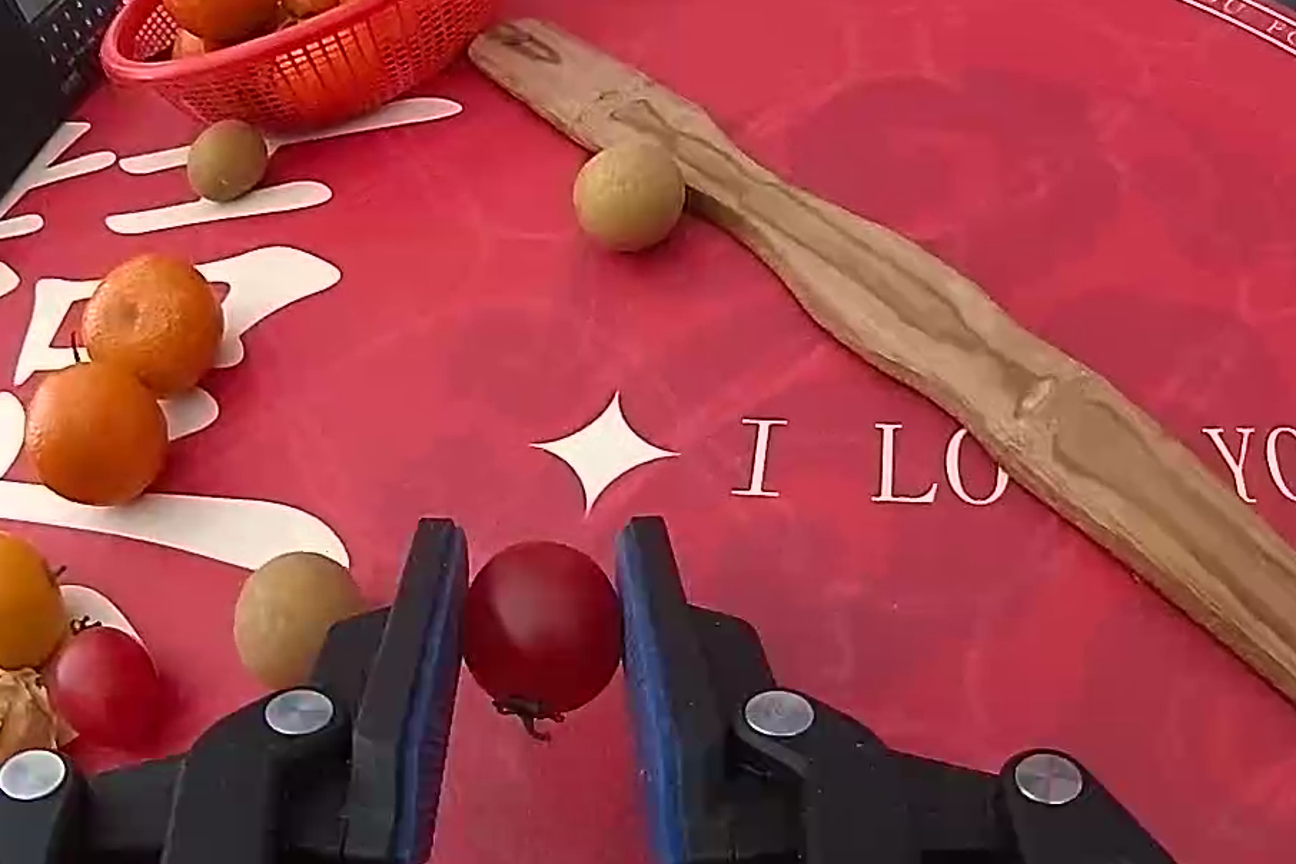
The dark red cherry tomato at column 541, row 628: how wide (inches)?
approx. 0.9in
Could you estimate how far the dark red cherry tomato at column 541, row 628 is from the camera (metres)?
approx. 0.107m
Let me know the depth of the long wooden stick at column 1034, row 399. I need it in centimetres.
approx. 15.1cm
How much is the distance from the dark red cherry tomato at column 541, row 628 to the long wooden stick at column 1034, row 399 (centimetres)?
approx. 10.7cm
